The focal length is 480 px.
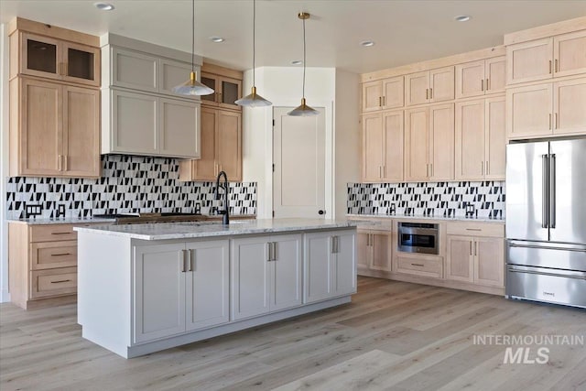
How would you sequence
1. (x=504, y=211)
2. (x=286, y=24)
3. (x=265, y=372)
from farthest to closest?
(x=504, y=211)
(x=286, y=24)
(x=265, y=372)

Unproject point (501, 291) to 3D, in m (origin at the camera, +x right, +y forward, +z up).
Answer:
(2.35, 5.45, -1.08)

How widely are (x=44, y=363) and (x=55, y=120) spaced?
2958 mm

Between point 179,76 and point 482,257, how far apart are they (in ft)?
14.1

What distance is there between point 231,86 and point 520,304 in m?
4.69

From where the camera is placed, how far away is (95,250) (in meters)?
3.60

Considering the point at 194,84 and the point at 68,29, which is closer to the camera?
the point at 194,84

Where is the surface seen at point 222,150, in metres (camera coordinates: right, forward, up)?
(-1.01, 6.88, 0.64)

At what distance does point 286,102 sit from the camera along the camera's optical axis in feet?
22.1

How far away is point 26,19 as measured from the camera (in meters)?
5.04

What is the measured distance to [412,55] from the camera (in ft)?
20.5

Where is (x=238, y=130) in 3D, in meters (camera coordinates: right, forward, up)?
(-0.80, 7.07, 0.95)

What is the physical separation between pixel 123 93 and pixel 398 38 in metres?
3.26

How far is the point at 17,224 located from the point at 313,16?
3728mm

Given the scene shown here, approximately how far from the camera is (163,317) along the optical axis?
340cm

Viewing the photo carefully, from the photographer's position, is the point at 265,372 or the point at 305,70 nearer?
the point at 265,372

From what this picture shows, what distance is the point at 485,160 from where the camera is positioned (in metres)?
5.95

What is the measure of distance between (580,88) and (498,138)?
1.10m

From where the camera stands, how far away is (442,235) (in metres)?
5.95

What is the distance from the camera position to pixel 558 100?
504cm

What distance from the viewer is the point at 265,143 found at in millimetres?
6832

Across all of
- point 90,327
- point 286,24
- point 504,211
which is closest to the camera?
point 90,327

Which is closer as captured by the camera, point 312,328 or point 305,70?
point 312,328
